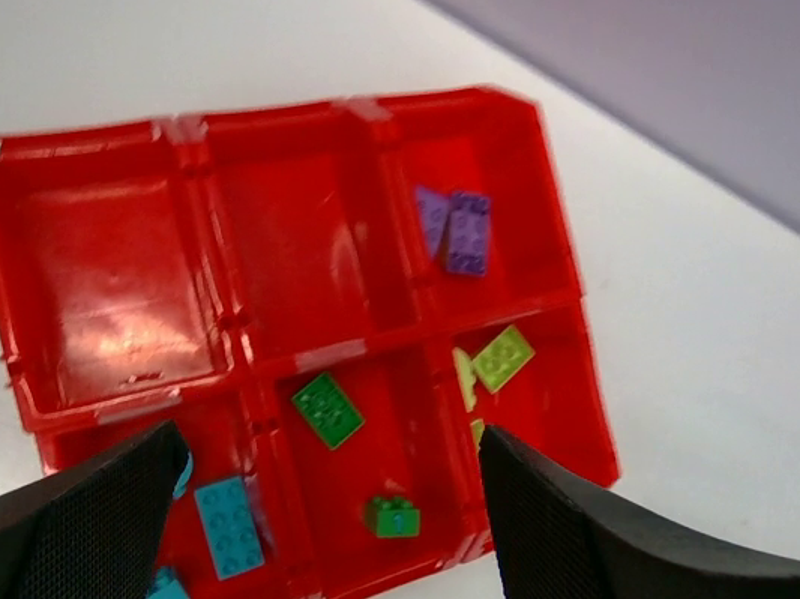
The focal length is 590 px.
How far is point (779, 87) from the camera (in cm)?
43.7
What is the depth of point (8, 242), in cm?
32.8
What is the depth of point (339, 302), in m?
0.435
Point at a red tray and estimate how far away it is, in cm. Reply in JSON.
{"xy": [257, 222], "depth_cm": 41.8}
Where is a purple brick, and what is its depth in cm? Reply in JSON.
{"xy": [467, 237], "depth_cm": 44.5}
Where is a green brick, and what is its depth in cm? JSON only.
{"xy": [320, 400], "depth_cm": 41.5}
